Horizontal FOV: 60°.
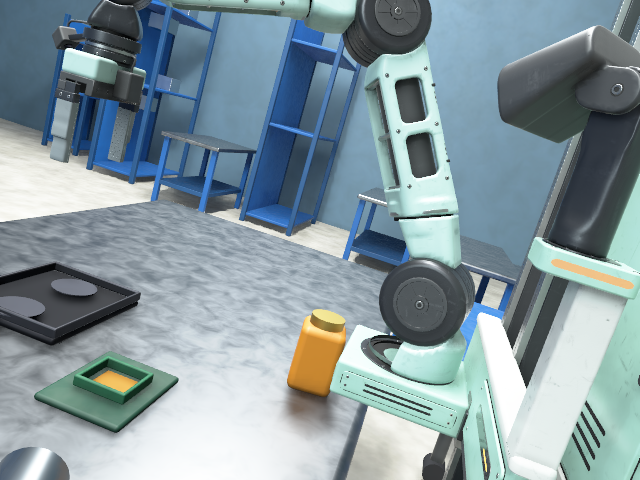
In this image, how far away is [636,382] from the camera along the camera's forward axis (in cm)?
42.5

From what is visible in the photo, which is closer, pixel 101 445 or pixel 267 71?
pixel 101 445

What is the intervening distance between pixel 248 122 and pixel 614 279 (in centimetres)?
806.5

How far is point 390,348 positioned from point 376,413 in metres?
2.204

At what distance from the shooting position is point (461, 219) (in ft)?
25.301

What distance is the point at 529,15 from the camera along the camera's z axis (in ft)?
23.546

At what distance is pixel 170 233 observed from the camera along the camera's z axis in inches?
74.26

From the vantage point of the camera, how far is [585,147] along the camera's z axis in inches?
16.56

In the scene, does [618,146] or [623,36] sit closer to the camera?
[618,146]

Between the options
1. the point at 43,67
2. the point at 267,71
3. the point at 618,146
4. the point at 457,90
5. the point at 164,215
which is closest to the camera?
the point at 618,146

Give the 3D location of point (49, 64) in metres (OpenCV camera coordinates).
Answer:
(-4.251, -2.758, 8.734)

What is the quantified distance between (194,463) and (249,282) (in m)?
0.868

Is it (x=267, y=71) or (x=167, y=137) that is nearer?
(x=167, y=137)

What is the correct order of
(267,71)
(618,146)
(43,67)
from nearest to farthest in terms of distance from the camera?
(618,146), (267,71), (43,67)

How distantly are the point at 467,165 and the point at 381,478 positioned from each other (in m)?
5.888

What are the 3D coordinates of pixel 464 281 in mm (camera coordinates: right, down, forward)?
(196, 56, 753)

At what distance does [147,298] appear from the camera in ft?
4.208

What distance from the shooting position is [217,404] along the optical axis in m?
0.929

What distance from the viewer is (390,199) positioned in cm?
78.3

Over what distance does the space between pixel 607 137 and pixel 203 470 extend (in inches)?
25.23

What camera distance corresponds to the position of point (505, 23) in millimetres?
7250

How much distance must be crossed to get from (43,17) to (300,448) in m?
9.643

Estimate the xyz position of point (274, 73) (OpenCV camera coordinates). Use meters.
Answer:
(-0.654, -2.394, 7.991)
